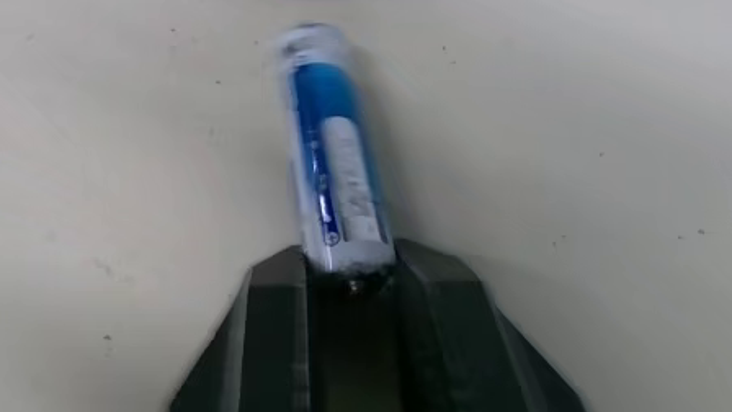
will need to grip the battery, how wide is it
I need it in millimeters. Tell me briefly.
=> 12 mm or so.
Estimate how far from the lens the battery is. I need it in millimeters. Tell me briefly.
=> About 97 mm.
